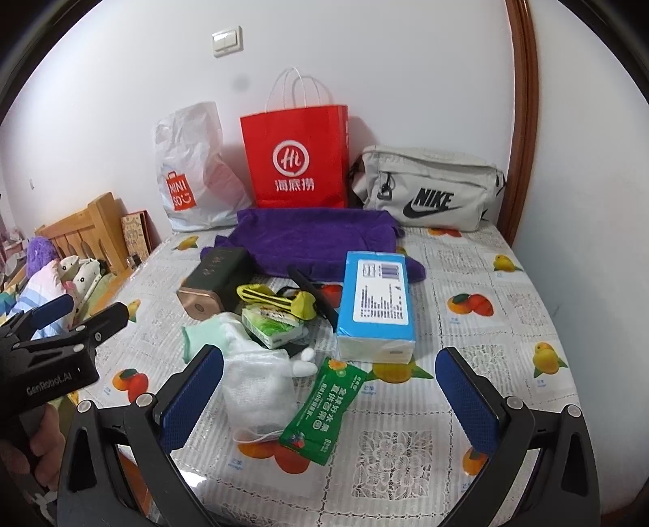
Operator: Regardless of distance from the camera, which is larger, the blue tissue pack or the white plastic bag located at <201, 193>?
Robot: The white plastic bag
Operator: Is the red paper bag located at <296, 148> supposed to come closer to the camera or go farther from the camera to get to the blue tissue pack?
Robot: Closer
Operator: From the camera's view, to reach the blue tissue pack, which way must the white plastic bag located at <201, 193> travel horizontally?
Robot: Right
Operator: To end up at the white plastic bag located at <201, 193>, does the blue tissue pack have to move farther from the camera or closer to it?
Robot: Farther
Operator: Considering only the image's vertical axis, to reach the white plastic bag located at <201, 193>, which way does the blue tissue pack need to move?
Robot: Up
Operator: With the blue tissue pack as the fixed target, is the red paper bag located at <296, 148> moved down or up in the image?
Robot: Down
